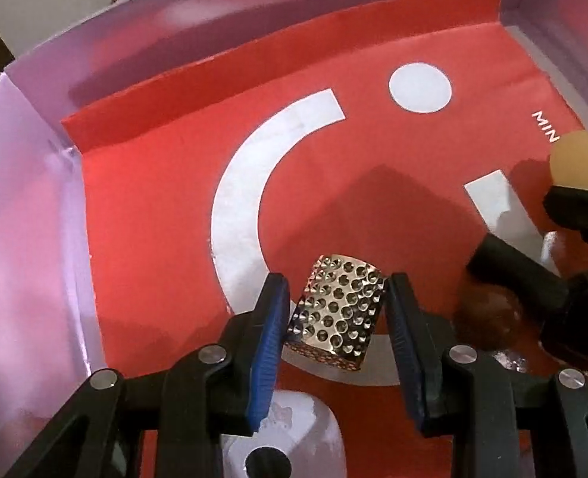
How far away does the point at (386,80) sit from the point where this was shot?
about 0.17 m
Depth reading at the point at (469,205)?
about 0.14 m
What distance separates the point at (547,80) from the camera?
about 0.15 m
